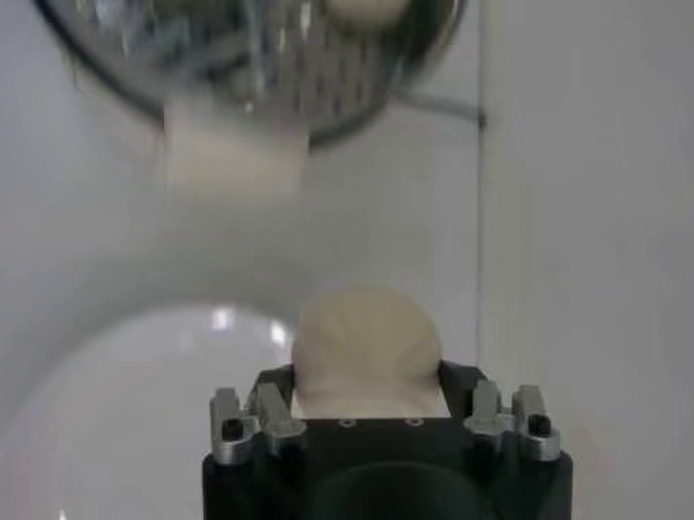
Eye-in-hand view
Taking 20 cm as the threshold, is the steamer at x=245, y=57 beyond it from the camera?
yes
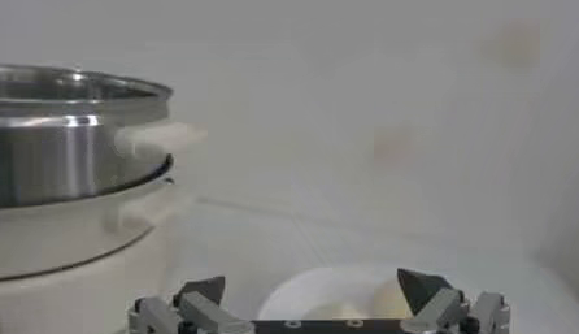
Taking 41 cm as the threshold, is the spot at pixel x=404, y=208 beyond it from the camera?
yes
